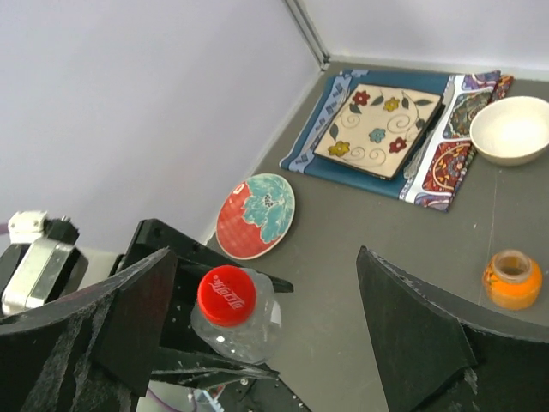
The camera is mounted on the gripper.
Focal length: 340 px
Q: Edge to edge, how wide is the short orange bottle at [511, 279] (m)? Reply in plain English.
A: 0.070 metres wide.
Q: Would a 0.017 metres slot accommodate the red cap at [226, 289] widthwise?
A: no
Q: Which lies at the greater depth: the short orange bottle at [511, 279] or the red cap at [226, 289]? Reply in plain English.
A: It's the short orange bottle.
